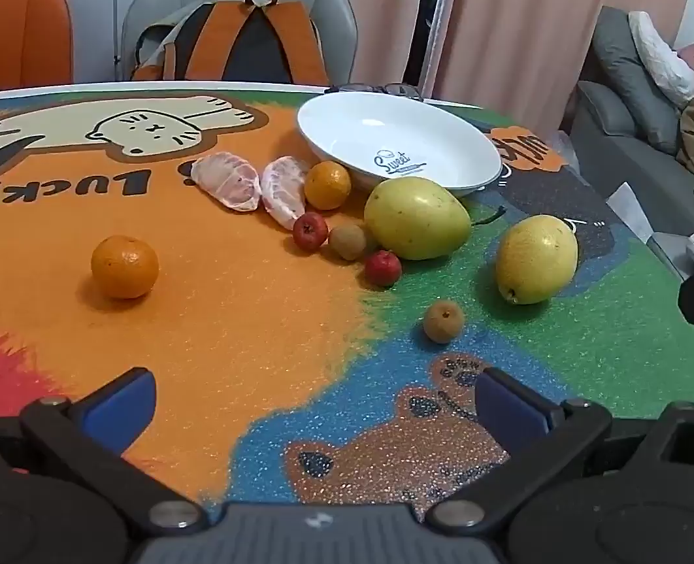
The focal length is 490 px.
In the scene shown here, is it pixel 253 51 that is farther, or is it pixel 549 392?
pixel 253 51

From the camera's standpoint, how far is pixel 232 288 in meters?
0.316

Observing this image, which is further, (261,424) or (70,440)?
(261,424)

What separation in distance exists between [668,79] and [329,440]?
2218 mm

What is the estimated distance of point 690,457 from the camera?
76mm

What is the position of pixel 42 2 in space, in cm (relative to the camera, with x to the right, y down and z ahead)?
(-65.9, -60.5, 77.5)

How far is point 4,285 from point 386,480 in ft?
0.895

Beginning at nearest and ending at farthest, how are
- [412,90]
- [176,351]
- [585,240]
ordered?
1. [176,351]
2. [585,240]
3. [412,90]

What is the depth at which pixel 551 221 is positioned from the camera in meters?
0.340

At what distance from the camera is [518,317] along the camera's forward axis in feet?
1.135

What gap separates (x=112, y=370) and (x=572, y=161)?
2127 mm

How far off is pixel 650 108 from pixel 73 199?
219.4 centimetres

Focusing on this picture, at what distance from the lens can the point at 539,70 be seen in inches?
72.91

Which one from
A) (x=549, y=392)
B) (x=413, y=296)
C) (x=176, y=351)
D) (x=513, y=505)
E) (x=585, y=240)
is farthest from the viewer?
(x=585, y=240)

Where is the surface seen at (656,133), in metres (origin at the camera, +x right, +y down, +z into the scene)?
(1.362, -0.621, 1.738)

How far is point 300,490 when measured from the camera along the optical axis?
0.222 metres

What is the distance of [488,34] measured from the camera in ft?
5.494

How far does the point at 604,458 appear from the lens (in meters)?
0.086

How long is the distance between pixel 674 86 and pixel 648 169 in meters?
0.477

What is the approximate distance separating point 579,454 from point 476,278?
0.302m

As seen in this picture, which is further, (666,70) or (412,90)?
(666,70)

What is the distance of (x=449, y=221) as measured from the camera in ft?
1.127

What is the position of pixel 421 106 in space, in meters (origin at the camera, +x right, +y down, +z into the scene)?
(0.087, -0.199, 0.529)
